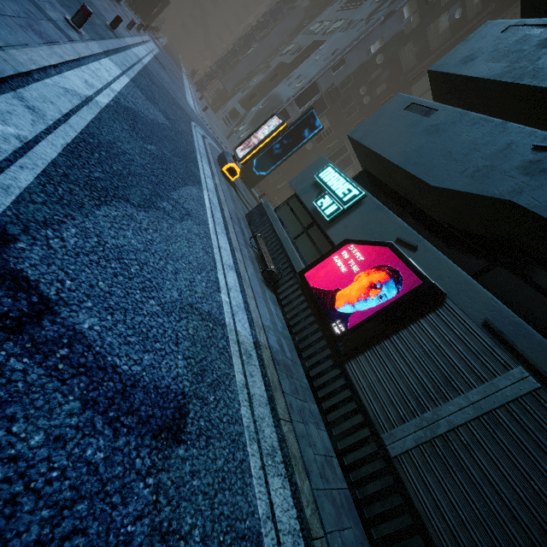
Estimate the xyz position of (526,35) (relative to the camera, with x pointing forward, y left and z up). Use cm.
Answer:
(702, -648, 611)

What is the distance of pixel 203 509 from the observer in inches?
83.5

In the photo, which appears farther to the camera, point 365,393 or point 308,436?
point 365,393

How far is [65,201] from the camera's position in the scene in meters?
2.91

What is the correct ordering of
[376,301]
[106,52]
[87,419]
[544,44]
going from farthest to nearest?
[106,52] → [544,44] → [376,301] → [87,419]

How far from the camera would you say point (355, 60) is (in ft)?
70.2

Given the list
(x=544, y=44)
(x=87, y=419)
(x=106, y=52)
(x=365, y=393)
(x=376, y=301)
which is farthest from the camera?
(x=106, y=52)

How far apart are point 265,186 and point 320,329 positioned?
24.2 meters

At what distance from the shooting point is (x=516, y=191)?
508cm

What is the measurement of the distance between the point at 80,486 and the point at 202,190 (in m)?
7.20

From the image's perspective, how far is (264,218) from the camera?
944 cm

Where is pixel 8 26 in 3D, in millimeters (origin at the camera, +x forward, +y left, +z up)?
(4188, 4050, 3788)

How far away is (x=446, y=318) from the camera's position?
4.59m

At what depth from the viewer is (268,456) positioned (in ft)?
10.3

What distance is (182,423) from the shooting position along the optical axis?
2439mm

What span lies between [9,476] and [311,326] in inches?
202

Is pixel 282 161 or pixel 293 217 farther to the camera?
pixel 282 161

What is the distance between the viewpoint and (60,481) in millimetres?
1531

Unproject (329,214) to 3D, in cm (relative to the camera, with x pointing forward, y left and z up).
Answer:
(754, -154, 164)

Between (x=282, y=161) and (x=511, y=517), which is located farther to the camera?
(x=282, y=161)

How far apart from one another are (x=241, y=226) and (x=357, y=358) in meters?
5.50

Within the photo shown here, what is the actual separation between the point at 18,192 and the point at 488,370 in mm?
5978

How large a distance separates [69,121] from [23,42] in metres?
1.71
